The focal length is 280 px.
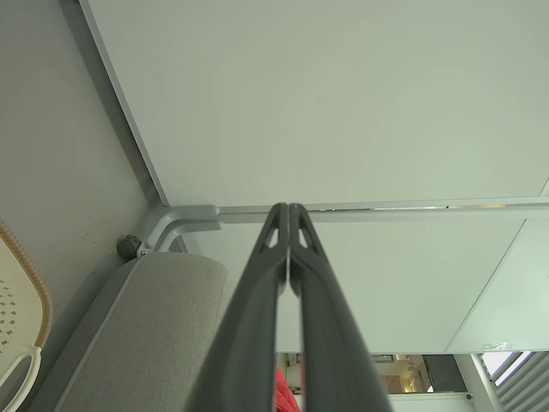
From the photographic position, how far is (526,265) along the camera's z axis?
3.266ft

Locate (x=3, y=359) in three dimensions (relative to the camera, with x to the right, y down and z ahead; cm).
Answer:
(-36.0, 20.4, 36.1)

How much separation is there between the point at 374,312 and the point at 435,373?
13.189ft

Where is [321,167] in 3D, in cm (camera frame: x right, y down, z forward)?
(13.2, -10.9, 78.4)

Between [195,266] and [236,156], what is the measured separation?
0.312 meters

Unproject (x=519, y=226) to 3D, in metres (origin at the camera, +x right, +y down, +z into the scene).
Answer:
(0.798, 0.069, 0.879)

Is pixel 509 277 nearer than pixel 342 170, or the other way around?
pixel 342 170

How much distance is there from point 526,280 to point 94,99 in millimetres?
1581

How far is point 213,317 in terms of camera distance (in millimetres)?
590

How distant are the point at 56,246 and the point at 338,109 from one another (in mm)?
697

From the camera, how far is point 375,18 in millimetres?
544

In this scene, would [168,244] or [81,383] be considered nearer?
[81,383]

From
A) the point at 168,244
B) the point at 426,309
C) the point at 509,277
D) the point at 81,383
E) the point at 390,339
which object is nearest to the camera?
the point at 81,383

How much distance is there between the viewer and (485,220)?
870mm

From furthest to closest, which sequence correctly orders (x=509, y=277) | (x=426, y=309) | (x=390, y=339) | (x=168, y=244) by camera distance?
(x=390, y=339), (x=426, y=309), (x=509, y=277), (x=168, y=244)

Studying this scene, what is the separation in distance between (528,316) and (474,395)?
3.616 metres

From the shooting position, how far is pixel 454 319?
1249 mm

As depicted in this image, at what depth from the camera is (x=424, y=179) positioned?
0.787 meters

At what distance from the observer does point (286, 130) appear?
28.28 inches

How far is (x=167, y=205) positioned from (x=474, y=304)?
51.06 inches

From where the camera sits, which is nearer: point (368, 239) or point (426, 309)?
point (368, 239)

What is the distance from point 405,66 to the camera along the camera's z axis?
0.598 m

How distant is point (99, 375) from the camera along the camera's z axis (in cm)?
47.8
